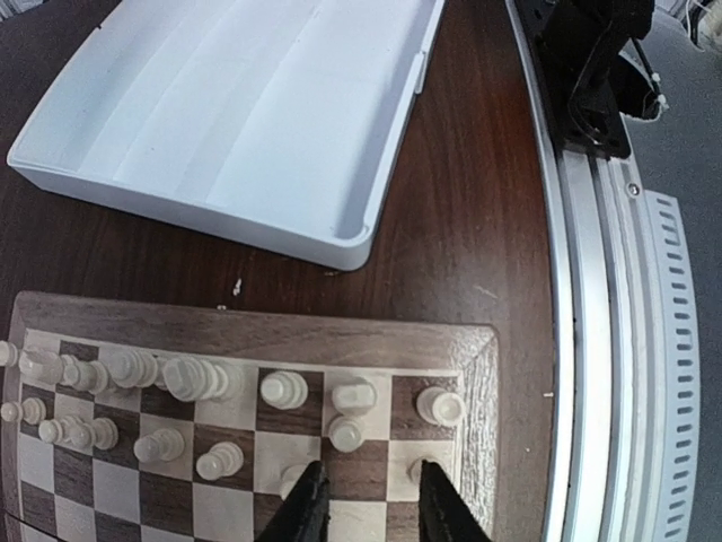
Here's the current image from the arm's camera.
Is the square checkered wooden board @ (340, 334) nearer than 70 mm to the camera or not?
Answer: no
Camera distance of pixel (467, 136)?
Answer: That's 234 mm.
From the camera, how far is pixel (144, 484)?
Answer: 147 mm.
